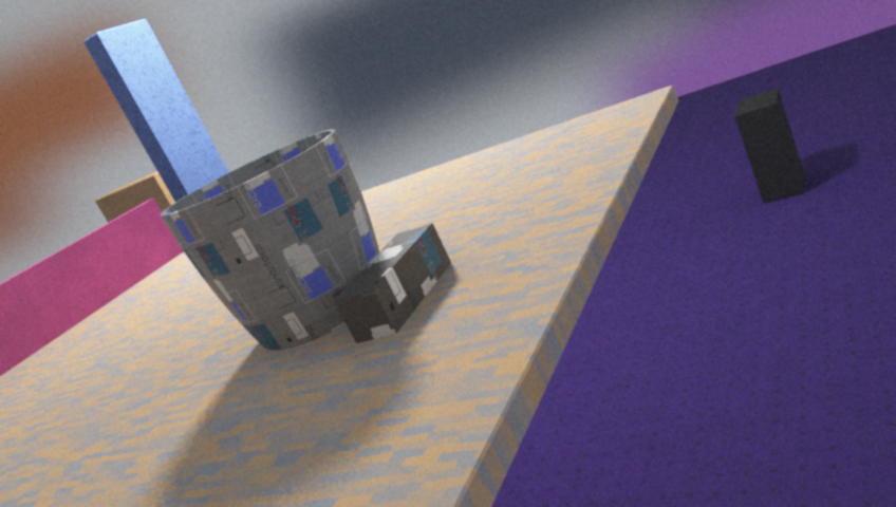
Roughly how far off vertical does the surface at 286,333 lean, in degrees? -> 13
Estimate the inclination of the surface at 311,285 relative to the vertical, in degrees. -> 10
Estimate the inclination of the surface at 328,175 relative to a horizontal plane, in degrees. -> 87
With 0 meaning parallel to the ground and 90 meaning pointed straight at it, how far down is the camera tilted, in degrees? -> 17
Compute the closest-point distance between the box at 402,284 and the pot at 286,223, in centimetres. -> 1.7
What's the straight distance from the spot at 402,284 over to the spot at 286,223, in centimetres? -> 13.3
